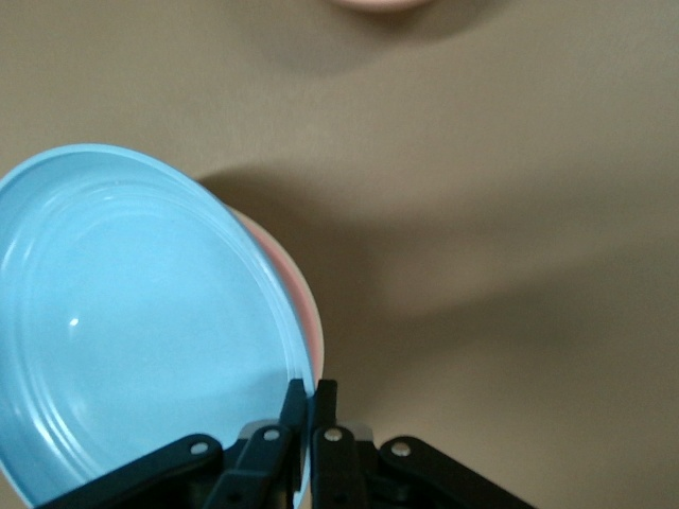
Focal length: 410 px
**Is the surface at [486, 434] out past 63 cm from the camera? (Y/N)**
N

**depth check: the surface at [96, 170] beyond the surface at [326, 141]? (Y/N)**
N

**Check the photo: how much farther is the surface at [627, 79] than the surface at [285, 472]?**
12.7 cm

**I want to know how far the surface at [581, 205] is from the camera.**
24.9 cm

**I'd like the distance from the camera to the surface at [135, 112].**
26.5 cm

